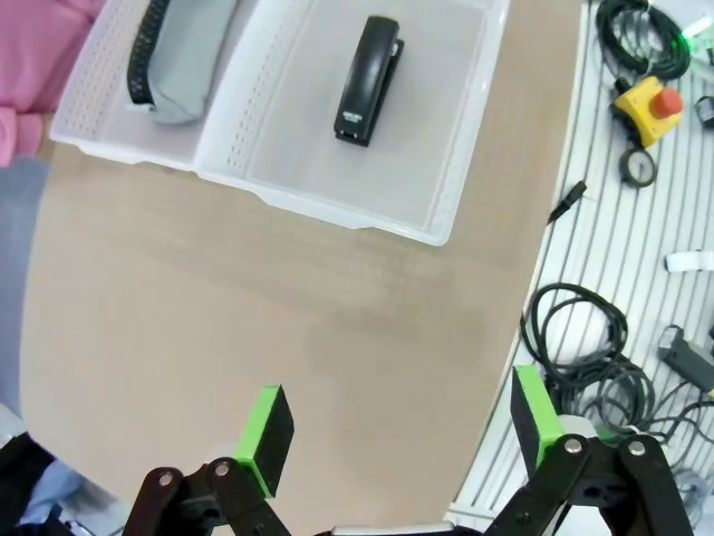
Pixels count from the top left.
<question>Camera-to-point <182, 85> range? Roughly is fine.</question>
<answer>It's 348 mm away.</answer>
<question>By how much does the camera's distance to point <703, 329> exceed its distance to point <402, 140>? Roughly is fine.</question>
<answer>Approximately 97 mm.</answer>
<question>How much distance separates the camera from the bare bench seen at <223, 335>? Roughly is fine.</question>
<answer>Its depth is about 395 mm.</answer>
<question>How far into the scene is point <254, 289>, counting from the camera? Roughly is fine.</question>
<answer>It's roughly 390 mm from the lens.</answer>
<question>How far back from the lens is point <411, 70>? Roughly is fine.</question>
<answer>367 mm or so.</answer>
